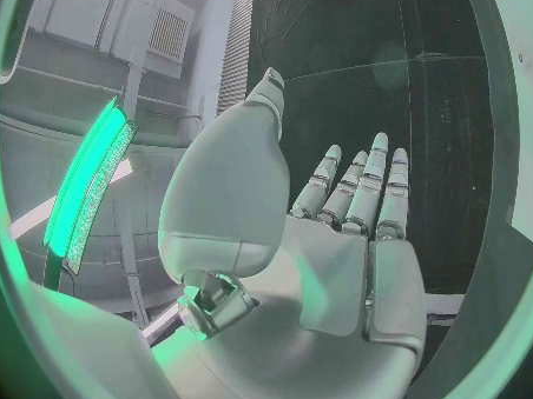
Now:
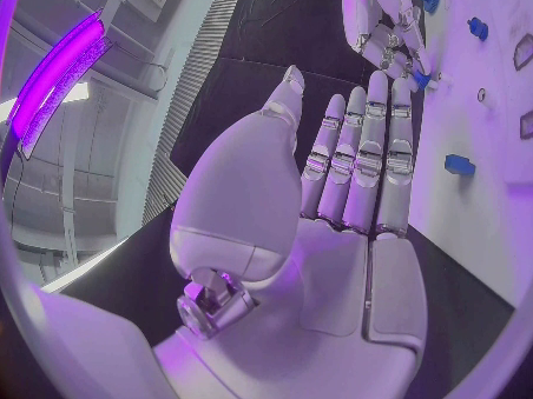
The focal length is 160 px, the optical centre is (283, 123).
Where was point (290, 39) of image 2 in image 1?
[316, 42]
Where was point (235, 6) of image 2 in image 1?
[250, 32]
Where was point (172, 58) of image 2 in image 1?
[204, 105]
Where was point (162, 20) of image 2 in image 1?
[185, 74]
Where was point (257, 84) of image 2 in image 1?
[295, 101]
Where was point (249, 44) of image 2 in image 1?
[275, 63]
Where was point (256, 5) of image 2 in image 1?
[270, 22]
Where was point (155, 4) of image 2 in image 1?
[174, 62]
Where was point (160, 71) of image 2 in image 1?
[196, 121]
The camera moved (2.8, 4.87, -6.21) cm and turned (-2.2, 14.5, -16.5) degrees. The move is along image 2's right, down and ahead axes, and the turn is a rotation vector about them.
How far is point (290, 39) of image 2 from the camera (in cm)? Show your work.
Match in image 1: (316, 42)
Lens distortion: too large to triangulate
Depth by eye ≈ 87.5 cm
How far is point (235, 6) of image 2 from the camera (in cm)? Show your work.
Match in image 1: (250, 32)
Lens distortion: too large to triangulate
Depth by eye ≈ 118.6 cm
